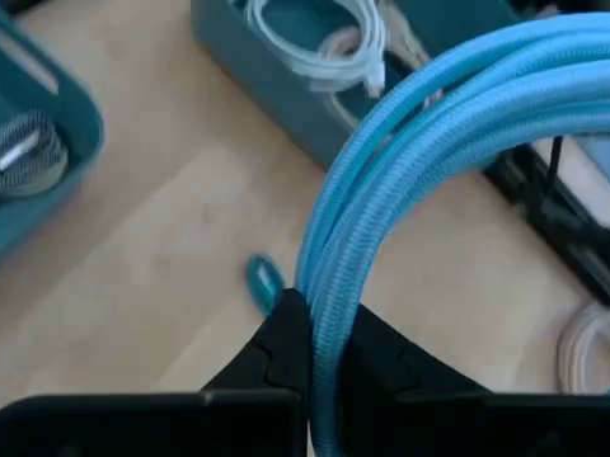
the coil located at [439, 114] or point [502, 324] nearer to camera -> The coil located at [439, 114]
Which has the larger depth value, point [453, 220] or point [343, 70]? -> Point [453, 220]
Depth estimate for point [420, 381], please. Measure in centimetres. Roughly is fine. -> 6 cm
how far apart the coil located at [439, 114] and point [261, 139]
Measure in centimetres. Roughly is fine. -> 29 cm
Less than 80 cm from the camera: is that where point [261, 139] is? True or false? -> True
